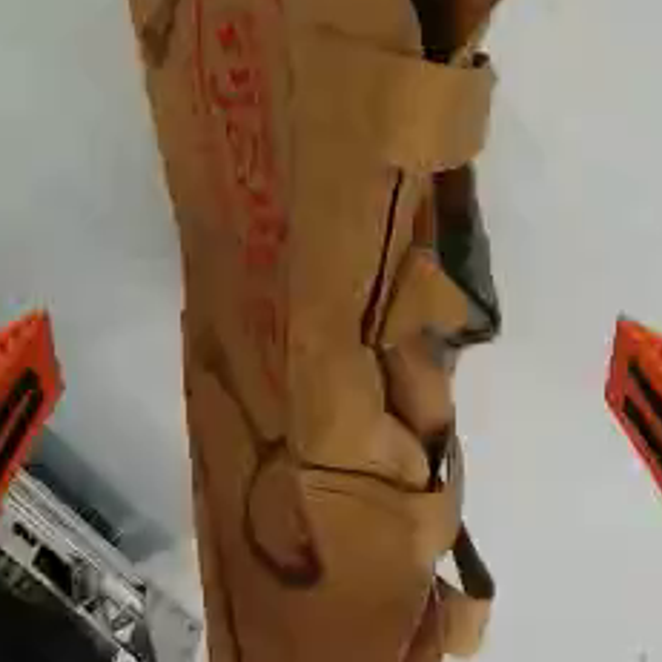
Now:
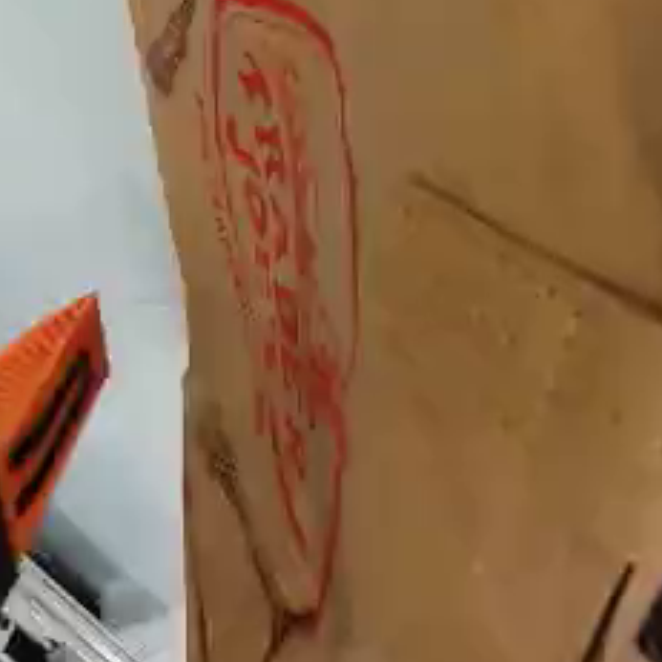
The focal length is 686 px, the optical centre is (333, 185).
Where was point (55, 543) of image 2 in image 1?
[73, 482]
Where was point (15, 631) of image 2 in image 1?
[42, 549]
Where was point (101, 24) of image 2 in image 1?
[103, 11]
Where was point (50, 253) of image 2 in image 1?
[63, 213]
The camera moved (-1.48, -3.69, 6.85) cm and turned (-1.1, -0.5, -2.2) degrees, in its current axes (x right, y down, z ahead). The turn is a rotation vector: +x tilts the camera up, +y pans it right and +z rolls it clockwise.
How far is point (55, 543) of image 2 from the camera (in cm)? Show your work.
Match in image 1: (73, 482)
Lens distortion: small
With the camera's turn undone = (73, 482) rotated by (1.1, 0.5, 2.2) degrees = (71, 456)
Parallax in y = 456 - 543 = -87 px
Pixels from centre = 456 - 185 = 271 px
Depth = (focal length * move down - pixels from centre * move ahead) / parallax = (686 * (-3.69) - 271 * 6.85) / (-87) = (-2531.34 - 1856.35) / (-87) = -4387.69 / (-87) = 50.4 cm
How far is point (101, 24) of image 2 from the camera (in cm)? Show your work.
Match in image 1: (103, 11)
Lens distortion: small
With the camera's turn undone = (103, 11) rotated by (1.1, 0.5, 2.2) degrees = (116, -11)
Parallax in y = -11 - 24 = -35 px
Pixels from centre = -11 - 185 = -196 px
Depth = (focal length * move down - pixels from centre * move ahead) / parallax = (686 * (-3.69) - (-196) * 6.85) / (-35) = (-2531.34 - (-1342.6)) / (-35) = -1188.74 / (-35) = 34.0 cm
